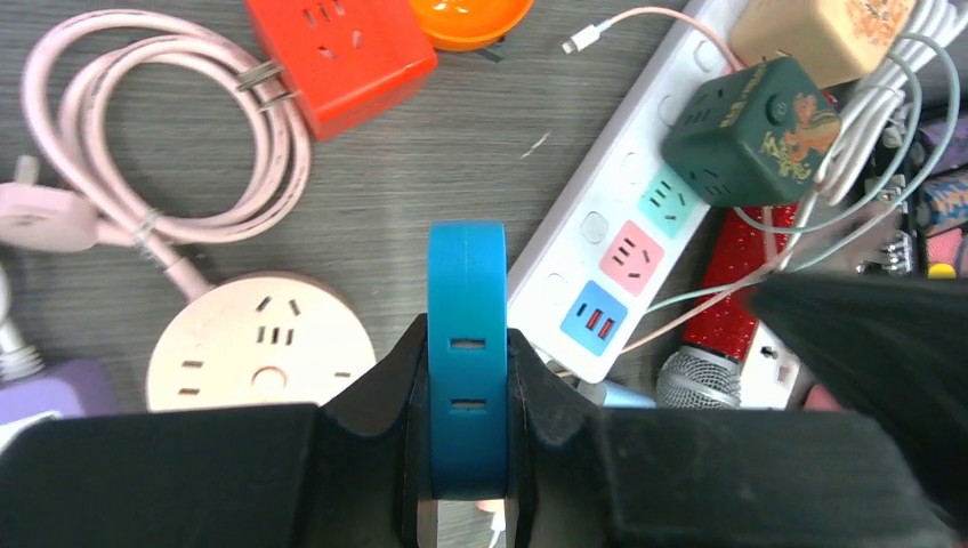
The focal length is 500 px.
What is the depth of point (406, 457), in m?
0.081
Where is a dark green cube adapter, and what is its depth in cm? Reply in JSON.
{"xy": [755, 131], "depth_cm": 23.3}
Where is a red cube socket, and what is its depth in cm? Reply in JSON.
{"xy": [347, 46], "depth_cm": 20.1}
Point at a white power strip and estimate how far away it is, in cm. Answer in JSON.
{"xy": [599, 256], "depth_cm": 28.0}
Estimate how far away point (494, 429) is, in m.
0.102
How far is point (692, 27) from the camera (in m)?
0.288
